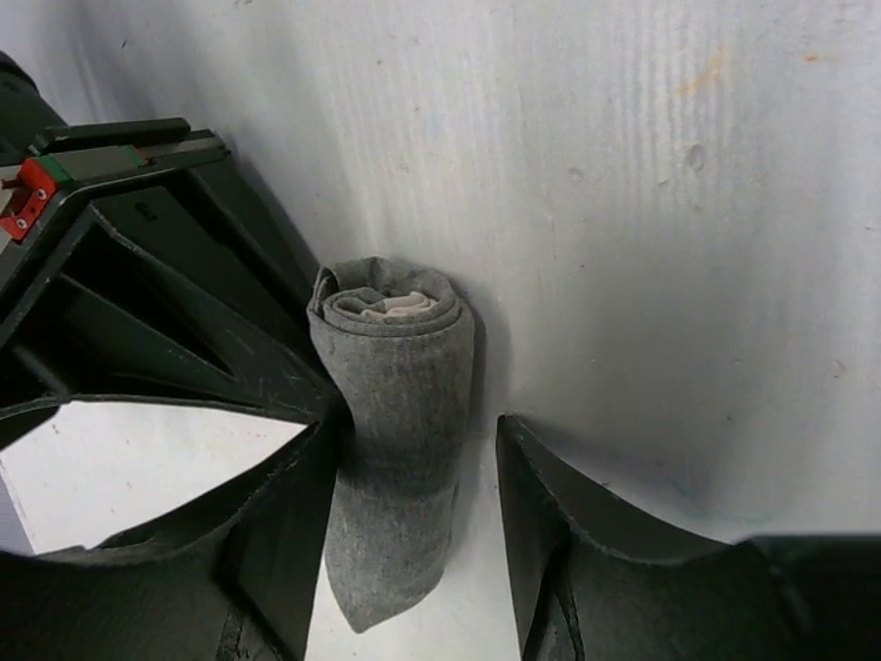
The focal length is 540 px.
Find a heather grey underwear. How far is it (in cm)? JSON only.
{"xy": [397, 413], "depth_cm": 13.2}
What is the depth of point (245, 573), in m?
0.073
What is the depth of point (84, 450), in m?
0.327
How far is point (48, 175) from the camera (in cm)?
11.2
